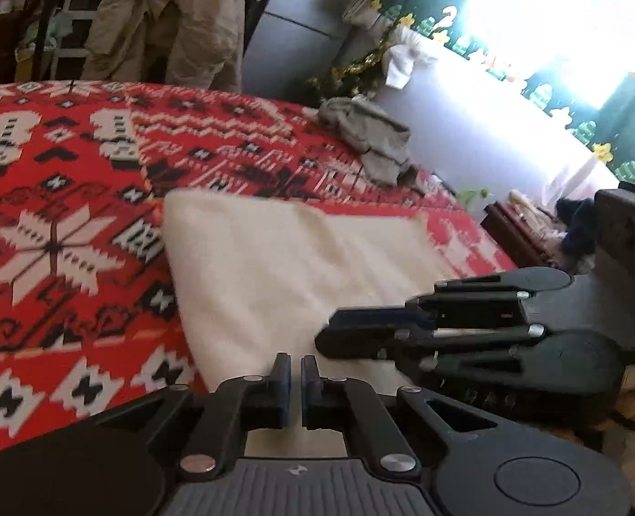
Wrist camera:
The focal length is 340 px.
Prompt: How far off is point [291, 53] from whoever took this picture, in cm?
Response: 148.1 centimeters.

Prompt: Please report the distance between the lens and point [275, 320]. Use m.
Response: 0.180 meters.

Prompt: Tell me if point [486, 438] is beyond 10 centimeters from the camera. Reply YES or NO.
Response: NO.

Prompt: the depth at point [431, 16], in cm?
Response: 106.0 centimeters.

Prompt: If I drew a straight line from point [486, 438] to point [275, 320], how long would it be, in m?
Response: 0.133 meters.

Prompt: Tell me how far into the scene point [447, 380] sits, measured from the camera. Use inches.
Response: 4.5 inches.

